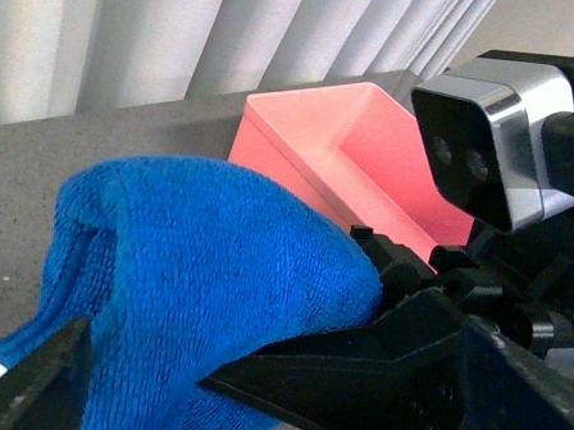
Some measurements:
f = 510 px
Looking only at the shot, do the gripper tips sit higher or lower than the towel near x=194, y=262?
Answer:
lower
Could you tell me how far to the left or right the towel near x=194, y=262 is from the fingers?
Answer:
1.7 cm to the left
